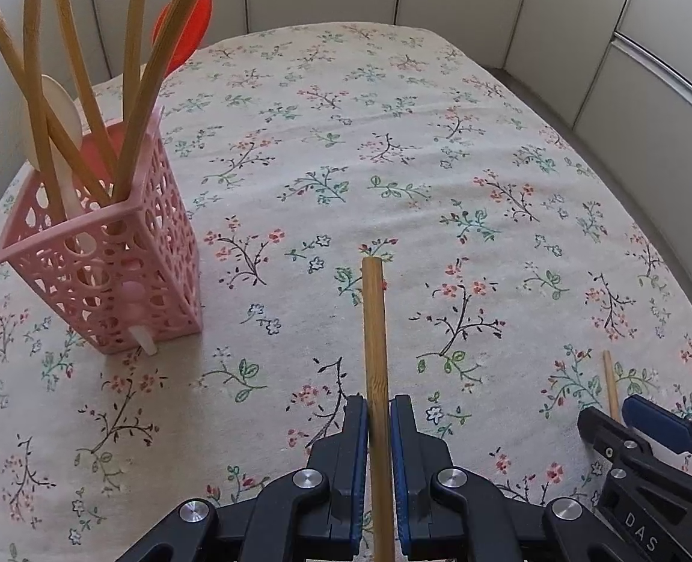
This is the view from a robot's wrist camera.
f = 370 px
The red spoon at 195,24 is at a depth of 134 mm.
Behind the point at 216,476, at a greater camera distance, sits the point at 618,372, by 34 mm.
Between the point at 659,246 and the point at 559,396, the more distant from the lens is the point at 659,246.
